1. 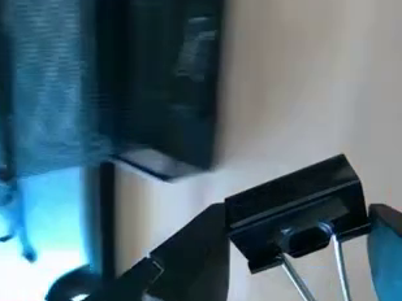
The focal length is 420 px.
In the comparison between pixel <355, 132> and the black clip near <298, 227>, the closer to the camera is the black clip near <298, 227>.
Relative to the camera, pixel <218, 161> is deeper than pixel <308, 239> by 16.4 cm.
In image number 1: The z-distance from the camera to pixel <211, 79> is 25.0 cm.
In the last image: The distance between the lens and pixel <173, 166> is 27.6 cm.
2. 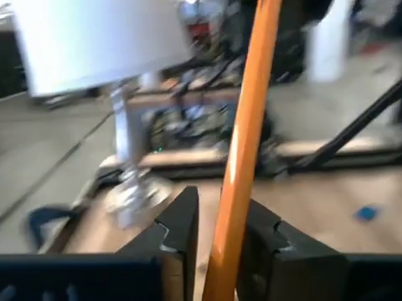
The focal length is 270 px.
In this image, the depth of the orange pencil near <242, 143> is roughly 7.5 cm.
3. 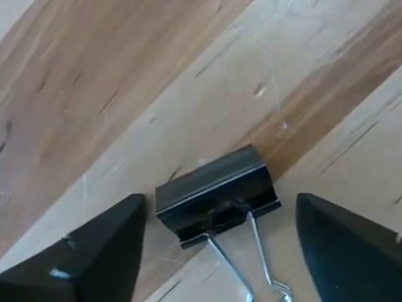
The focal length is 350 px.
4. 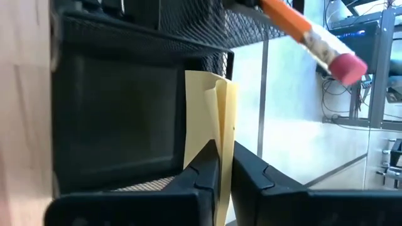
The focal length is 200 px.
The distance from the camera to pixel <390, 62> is 205.3 cm.
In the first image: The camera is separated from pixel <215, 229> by 8.8 cm.
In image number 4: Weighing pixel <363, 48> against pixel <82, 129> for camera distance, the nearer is pixel <82, 129>.
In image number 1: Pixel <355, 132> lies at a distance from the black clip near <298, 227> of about 10.8 cm.
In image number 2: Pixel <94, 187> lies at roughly 61.0 cm from the camera.
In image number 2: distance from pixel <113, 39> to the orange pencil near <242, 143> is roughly 31.5 cm
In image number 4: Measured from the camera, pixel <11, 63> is 11.1 cm away.
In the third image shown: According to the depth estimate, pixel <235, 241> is 11.4 cm from the camera.
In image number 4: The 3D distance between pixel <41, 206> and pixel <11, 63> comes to 8.6 cm.
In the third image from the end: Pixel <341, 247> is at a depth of 41.9 cm.
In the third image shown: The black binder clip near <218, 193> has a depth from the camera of 10.1 cm.
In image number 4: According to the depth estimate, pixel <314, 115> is 235.0 cm from the camera.
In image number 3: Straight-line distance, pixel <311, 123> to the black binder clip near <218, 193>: 3.6 cm.
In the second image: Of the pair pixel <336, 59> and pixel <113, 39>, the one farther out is pixel <336, 59>.
